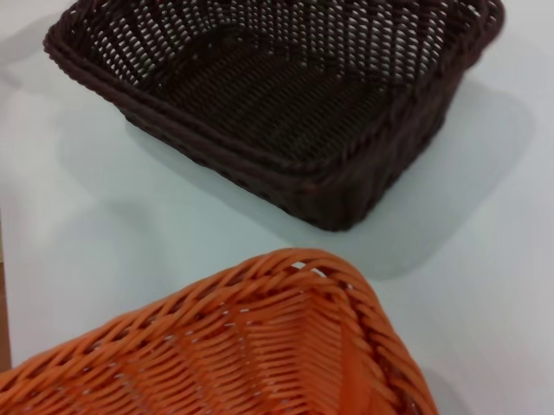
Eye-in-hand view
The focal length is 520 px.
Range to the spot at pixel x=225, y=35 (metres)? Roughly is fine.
Its depth is about 0.50m.
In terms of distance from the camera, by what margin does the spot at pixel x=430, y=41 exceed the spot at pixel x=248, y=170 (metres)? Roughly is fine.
About 0.11m.
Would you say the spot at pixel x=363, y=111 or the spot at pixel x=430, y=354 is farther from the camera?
The spot at pixel x=363, y=111 sits farther back.
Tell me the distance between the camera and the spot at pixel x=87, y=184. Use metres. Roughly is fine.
It's about 0.42m away.
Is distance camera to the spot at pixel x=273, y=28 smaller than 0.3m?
no
